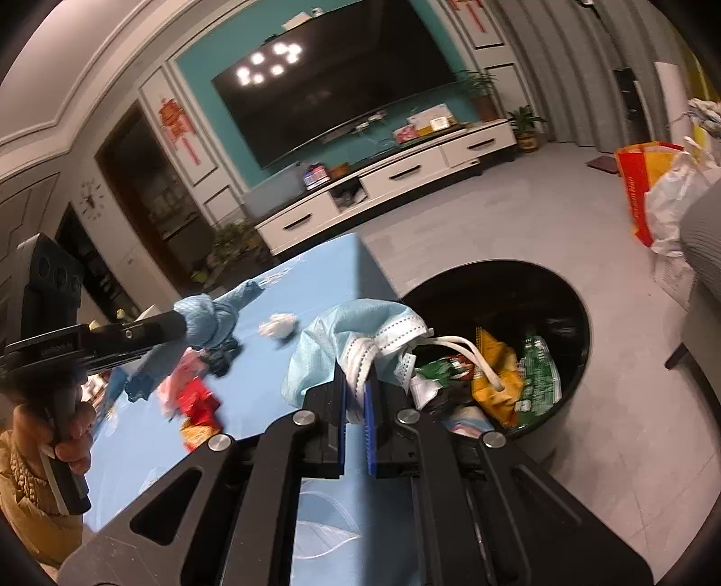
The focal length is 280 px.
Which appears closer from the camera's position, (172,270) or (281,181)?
(281,181)

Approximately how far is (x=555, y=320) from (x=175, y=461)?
1.663ft

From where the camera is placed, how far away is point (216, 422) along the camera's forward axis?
0.30m

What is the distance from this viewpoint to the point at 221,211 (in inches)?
84.05

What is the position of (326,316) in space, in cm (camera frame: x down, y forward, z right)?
(1.1, 13.5, -1.5)

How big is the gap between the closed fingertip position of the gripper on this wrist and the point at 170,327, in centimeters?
12.0

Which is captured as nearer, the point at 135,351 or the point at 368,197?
the point at 135,351

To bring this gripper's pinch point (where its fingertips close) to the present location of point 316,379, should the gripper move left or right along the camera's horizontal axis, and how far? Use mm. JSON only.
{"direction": "left", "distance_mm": 21}

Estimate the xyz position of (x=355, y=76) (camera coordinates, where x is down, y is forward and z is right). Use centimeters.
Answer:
(-155.8, 155.5, -1.3)

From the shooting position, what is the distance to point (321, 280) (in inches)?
18.99

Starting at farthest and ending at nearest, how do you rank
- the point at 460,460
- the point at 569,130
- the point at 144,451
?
1. the point at 569,130
2. the point at 144,451
3. the point at 460,460

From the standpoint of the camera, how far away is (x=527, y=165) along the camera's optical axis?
152.8 cm

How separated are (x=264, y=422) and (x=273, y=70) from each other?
2231mm

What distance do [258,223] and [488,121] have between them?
190.6 centimetres

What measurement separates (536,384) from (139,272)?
3.48m

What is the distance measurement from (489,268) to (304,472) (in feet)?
0.97

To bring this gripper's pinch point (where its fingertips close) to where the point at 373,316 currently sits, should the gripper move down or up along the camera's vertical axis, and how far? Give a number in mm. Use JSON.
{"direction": "up", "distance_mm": 25}

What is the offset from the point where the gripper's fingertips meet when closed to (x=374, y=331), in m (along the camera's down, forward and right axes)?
(-0.018, 0.002, 0.007)

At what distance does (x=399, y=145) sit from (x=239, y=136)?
1.25m

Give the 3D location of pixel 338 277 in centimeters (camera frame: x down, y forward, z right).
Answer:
(-2.6, 46.1, -3.1)

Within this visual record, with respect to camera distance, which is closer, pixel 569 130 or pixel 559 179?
pixel 559 179

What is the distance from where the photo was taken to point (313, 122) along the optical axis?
1746mm

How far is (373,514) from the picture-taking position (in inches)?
6.32

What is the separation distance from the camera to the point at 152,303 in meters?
2.66

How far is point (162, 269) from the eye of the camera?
2490mm

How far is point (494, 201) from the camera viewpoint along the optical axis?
1.33 metres

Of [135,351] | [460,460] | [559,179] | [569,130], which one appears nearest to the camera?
[460,460]
